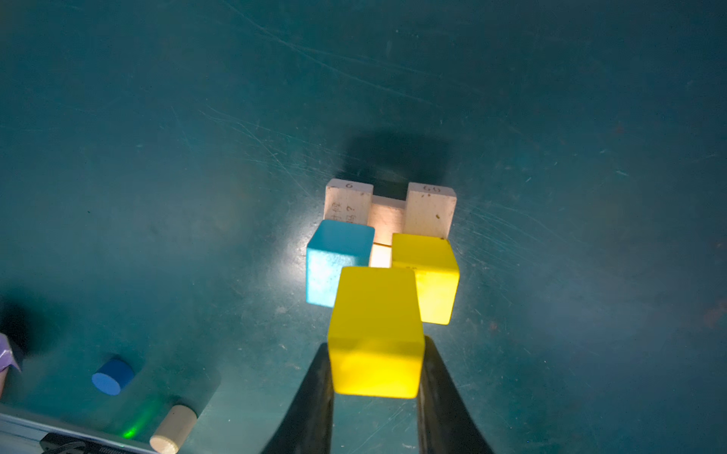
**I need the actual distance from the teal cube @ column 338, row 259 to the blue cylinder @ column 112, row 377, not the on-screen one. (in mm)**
305 millimetres

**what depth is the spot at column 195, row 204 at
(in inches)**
7.3 inches

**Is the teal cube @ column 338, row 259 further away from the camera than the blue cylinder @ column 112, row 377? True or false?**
false

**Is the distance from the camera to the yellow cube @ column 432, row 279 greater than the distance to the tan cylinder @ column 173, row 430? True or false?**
false

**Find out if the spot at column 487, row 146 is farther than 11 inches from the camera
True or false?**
false

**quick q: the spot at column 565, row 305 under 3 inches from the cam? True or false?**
false

